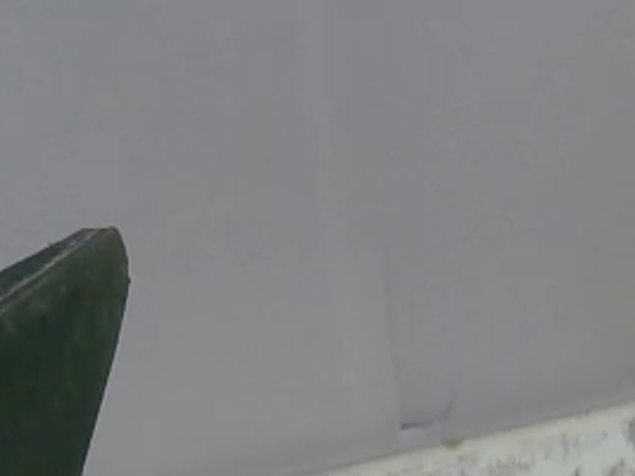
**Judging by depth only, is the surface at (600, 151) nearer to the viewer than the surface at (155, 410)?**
Yes.

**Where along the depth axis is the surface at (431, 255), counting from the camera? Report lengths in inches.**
Around 22.1 inches.

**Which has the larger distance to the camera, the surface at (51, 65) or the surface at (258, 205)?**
The surface at (258, 205).

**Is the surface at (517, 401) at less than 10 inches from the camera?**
No.

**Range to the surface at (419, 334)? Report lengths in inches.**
Around 23.9 inches.

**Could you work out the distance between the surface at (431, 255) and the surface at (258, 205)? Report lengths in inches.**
Around 4.5 inches.

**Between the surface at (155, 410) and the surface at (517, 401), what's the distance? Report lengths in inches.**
Around 9.8 inches.

